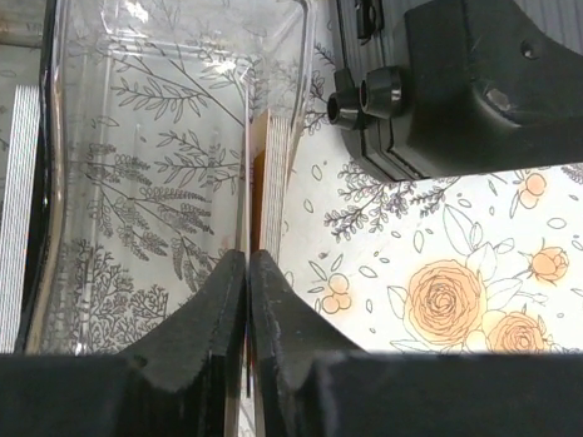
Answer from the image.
Which is more close to camera, the spot at (311, 248) or the spot at (255, 316)?
Answer:
The spot at (255, 316).
nearer the camera? the spot at (339, 65) or the spot at (533, 248)
Answer:
The spot at (339, 65).
Say how much deeper the spot at (578, 247) sits than the spot at (40, 236). No need to be exact. Say it as you would aloud.
Answer:
Ten centimetres.
